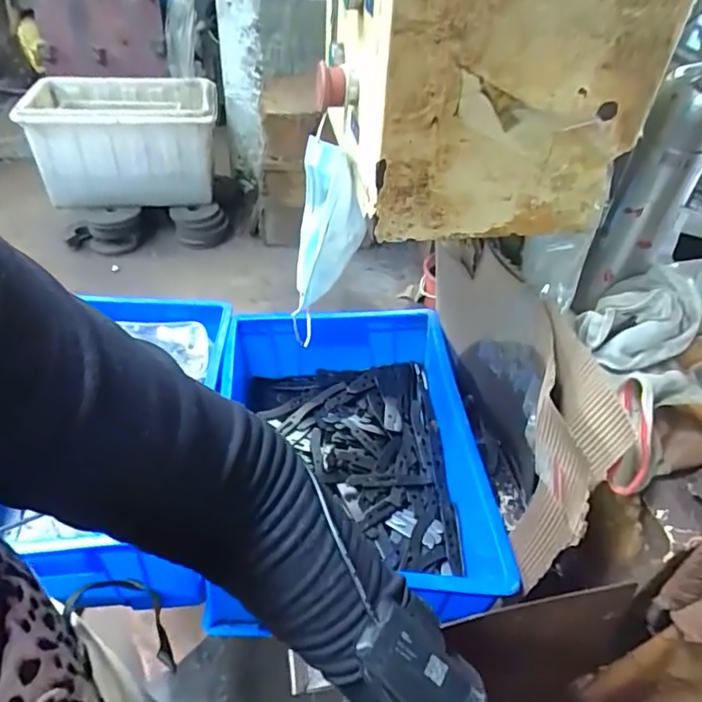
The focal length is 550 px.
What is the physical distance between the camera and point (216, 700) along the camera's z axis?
109.3 centimetres

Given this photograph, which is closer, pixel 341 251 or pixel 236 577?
pixel 236 577

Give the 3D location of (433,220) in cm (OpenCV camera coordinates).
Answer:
(6.5, -10.3, 43.6)

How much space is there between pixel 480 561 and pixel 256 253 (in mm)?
1811

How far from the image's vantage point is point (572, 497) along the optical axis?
0.450 meters

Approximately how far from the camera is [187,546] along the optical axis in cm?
29.4

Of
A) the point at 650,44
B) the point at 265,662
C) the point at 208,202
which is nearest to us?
the point at 650,44

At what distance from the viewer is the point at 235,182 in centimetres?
238.2

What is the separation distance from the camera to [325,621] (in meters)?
0.302

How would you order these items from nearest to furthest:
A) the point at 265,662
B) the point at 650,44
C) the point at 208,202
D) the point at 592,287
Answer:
the point at 650,44 < the point at 592,287 < the point at 265,662 < the point at 208,202

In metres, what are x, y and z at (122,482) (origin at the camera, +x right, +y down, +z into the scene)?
(-0.104, 0.060, 0.251)

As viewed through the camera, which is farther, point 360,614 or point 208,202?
point 208,202

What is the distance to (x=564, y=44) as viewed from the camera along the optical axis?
0.362 metres

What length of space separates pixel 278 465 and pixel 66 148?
2.164 meters

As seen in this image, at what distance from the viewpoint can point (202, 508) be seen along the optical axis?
26.6 centimetres

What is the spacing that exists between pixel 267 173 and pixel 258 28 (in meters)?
0.567

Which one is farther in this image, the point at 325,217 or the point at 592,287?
the point at 592,287

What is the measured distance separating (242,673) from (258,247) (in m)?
1.571

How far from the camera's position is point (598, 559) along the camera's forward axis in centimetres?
52.9

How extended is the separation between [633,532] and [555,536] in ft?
0.219

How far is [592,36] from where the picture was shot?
14.45 inches

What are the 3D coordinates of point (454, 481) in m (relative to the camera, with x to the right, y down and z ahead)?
(0.125, 0.158, 0.672)

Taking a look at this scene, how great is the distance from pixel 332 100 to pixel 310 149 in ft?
0.218
